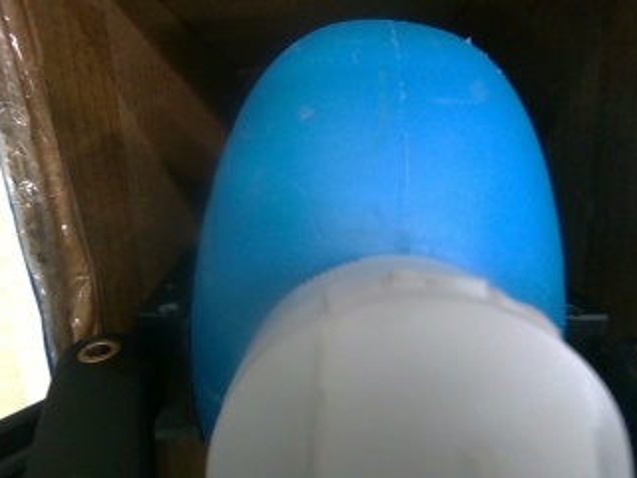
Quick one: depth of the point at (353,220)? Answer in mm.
73 mm.
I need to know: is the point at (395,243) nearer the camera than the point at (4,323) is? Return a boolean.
True
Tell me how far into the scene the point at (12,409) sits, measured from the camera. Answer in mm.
261 mm.
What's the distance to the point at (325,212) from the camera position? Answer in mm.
73 mm.
